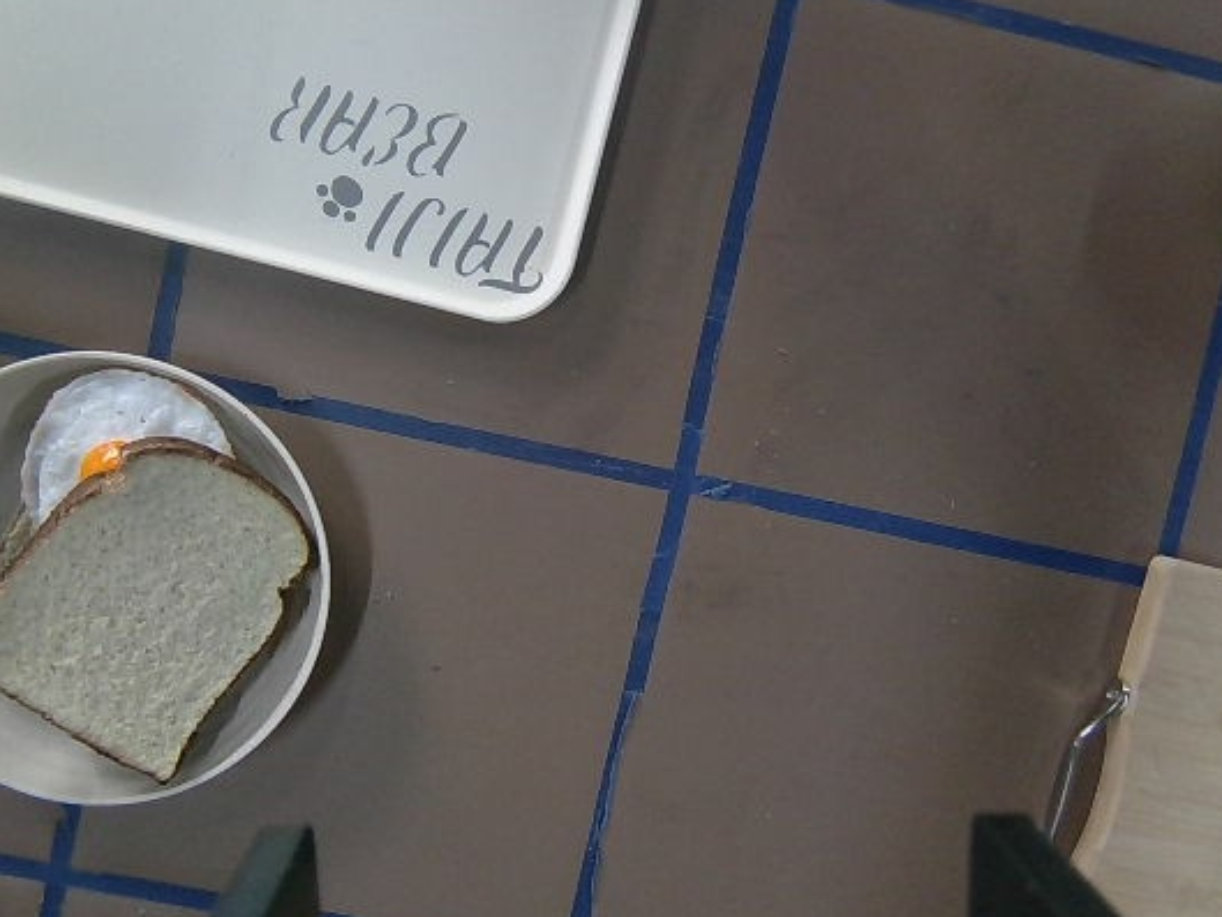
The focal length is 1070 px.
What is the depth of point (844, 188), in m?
0.491
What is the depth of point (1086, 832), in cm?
51.0
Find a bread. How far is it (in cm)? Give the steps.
Position in the image: (139, 601)
Edges: (52, 721), (224, 458)
Apparent span = √((224 - 52)² + (721 - 458)²) = 314 px
Physical span ≈ 13.4 cm
Distance = focal length × physical span / apparent span = 1070 × 13.4 / 314 = 45.7 cm
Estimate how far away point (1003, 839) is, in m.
0.136
